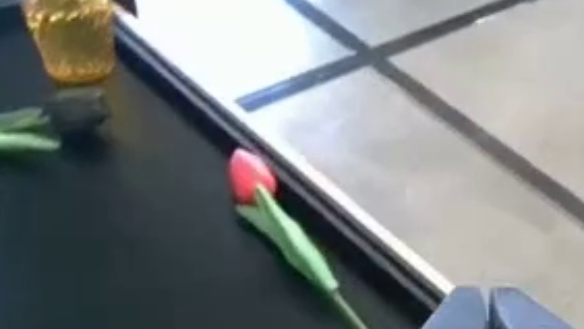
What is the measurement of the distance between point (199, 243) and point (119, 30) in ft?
0.957

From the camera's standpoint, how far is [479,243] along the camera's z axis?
1635mm

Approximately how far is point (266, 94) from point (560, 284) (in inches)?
39.93

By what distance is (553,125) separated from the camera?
1.991 meters

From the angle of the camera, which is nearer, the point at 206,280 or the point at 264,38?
the point at 206,280

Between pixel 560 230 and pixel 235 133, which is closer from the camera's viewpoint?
pixel 235 133

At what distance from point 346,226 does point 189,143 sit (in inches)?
6.79

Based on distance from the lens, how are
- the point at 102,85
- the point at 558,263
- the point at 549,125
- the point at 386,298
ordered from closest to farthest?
1. the point at 386,298
2. the point at 102,85
3. the point at 558,263
4. the point at 549,125

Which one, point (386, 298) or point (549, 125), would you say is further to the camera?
point (549, 125)

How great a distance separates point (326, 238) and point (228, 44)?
1.769 metres

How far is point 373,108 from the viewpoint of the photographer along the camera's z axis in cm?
202.4

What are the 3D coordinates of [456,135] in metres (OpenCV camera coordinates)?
(0.482, -0.087, 1.942)

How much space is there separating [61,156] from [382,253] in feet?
0.931

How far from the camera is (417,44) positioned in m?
2.292

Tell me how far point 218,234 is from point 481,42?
6.466 feet

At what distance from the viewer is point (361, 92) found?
2.083m

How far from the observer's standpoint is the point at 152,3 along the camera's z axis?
2.415 m

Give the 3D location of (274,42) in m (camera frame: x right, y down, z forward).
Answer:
(-0.046, -0.393, 2.268)

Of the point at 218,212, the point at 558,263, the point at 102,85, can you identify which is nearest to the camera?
the point at 218,212

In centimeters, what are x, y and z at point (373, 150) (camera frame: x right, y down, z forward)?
(23.1, -4.1, 188.8)

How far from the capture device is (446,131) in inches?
77.07

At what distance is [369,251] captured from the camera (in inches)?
20.62

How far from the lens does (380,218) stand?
1699 millimetres
